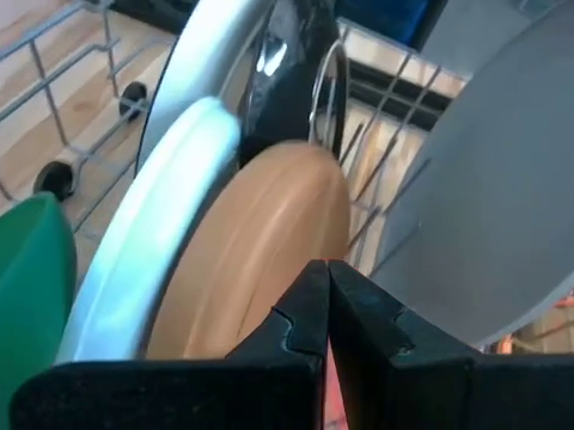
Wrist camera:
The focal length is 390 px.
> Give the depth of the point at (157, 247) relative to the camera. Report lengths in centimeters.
Approximately 14.2 cm.
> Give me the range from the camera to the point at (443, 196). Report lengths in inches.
Approximately 11.6 in.
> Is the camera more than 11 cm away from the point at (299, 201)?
Yep.
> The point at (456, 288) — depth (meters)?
Approximately 0.219 m.
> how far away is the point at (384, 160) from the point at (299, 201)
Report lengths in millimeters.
Approximately 337 mm.
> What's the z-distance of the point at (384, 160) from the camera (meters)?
Approximately 0.480 m.
